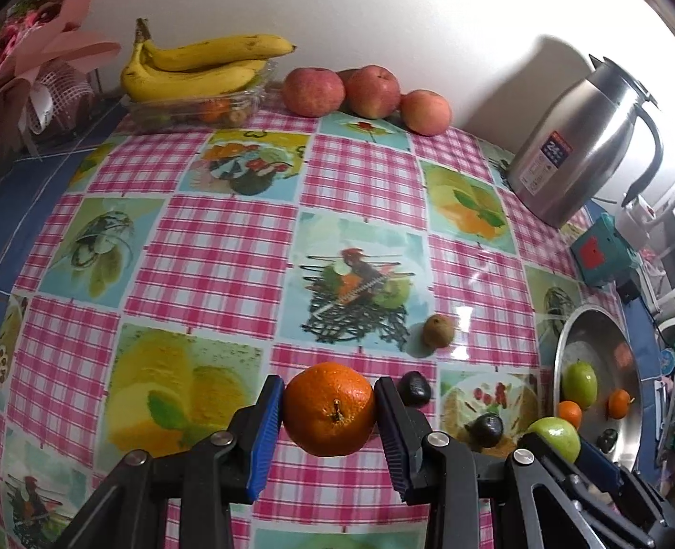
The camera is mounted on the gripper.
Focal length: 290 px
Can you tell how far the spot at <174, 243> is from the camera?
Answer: 21.3 centimetres
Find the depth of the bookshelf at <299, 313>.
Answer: I can't tell, because I don't see any bookshelf.
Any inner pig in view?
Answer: no
